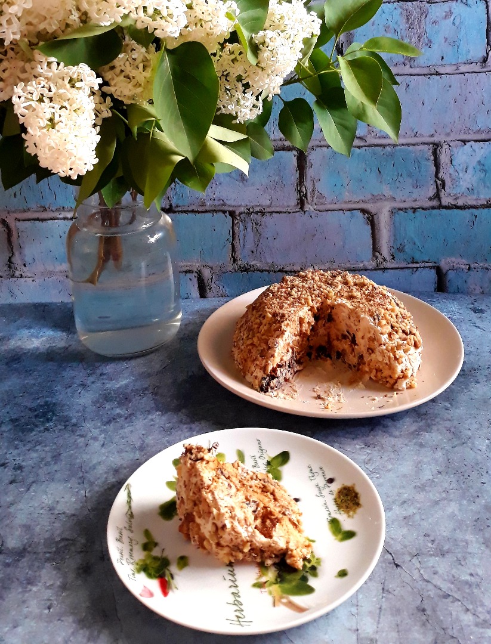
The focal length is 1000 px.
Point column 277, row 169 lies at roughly 1.08 metres from the camera.
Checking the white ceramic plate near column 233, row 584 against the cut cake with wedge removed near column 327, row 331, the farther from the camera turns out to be the cut cake with wedge removed.
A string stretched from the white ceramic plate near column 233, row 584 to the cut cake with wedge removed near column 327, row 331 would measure 0.31 metres.
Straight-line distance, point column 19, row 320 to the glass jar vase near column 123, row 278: 0.20 metres.
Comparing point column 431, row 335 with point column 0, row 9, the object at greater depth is point column 431, row 335.
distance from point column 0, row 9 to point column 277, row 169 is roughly 0.43 metres
